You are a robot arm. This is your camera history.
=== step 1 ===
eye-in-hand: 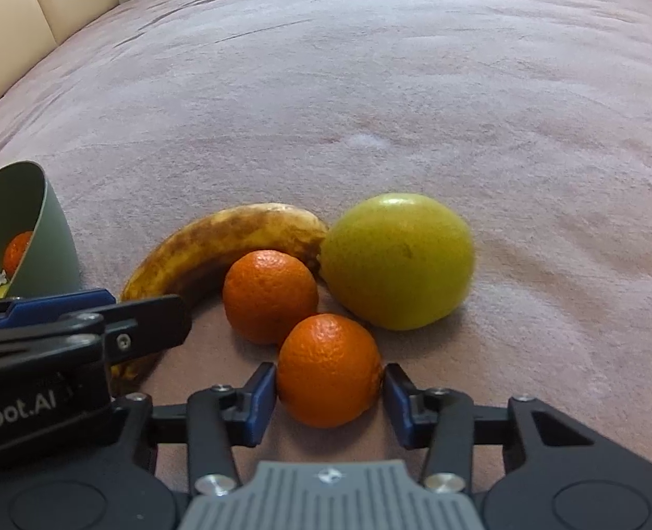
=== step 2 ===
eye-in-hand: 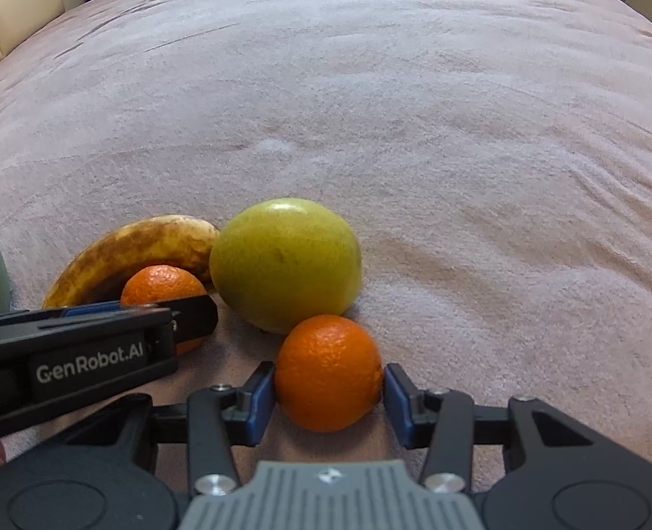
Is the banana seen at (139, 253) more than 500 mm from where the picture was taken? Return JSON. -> {"estimate": false}
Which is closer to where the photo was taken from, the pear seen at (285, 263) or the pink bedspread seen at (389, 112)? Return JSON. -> {"estimate": "pear"}
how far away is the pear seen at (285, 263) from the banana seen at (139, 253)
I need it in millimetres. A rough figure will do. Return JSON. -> {"estimate_mm": 91}
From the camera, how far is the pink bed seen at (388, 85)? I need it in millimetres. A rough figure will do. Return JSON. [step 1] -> {"estimate_mm": 312}
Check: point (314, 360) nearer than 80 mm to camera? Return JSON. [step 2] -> {"estimate": false}
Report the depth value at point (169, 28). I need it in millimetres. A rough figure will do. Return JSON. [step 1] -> {"estimate_mm": 624}
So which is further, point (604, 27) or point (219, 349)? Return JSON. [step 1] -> {"estimate": "point (604, 27)"}
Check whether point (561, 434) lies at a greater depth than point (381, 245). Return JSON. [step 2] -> {"estimate": false}
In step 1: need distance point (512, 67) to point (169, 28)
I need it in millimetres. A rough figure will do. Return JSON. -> {"estimate_mm": 640}
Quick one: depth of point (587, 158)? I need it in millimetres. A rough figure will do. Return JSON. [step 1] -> {"estimate_mm": 220}
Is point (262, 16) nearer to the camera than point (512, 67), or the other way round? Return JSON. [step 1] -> {"estimate": "point (512, 67)"}
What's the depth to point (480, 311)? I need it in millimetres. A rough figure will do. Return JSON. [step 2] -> {"estimate_mm": 176}
